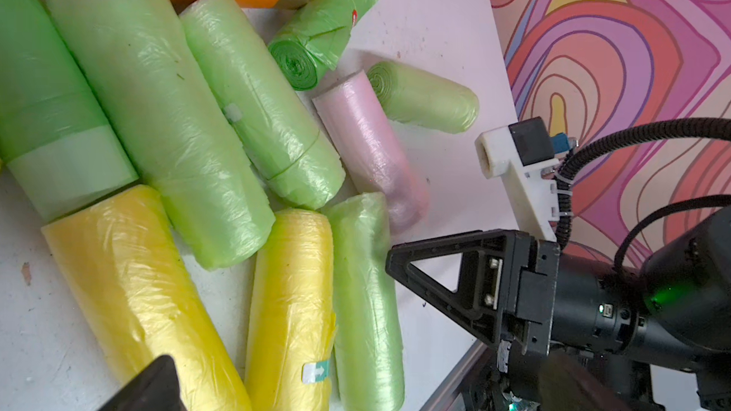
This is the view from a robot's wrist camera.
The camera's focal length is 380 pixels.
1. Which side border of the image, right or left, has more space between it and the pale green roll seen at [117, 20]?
right
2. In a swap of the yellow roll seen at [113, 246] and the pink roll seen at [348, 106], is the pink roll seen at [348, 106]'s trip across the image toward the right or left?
left
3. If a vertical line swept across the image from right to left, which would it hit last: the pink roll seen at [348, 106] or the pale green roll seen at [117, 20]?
the pale green roll
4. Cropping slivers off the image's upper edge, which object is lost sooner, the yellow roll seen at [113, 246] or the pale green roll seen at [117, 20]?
the pale green roll
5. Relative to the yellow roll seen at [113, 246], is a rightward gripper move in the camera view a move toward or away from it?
away from
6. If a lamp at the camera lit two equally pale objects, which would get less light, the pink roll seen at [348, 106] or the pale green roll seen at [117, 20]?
the pink roll
